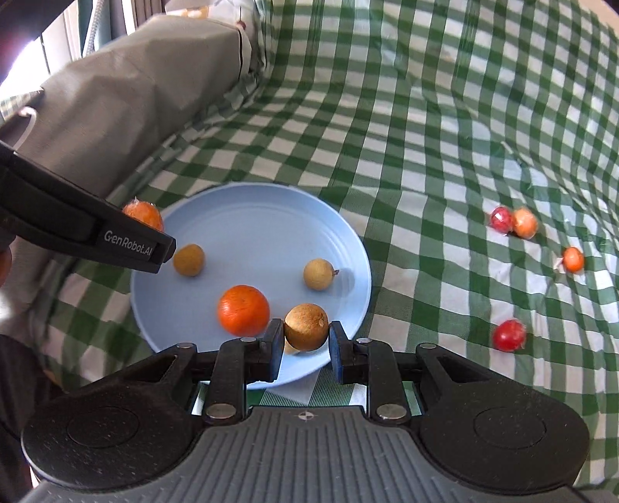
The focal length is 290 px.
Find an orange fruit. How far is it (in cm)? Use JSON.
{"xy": [243, 313], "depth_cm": 19.7}
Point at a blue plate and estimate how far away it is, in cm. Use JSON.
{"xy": [259, 235], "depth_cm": 27.1}
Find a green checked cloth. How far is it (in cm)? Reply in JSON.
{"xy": [420, 116], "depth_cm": 43.6}
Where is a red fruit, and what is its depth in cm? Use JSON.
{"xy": [510, 334], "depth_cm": 21.2}
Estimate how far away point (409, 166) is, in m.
0.38
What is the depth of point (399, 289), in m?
0.26
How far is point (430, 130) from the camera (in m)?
0.43
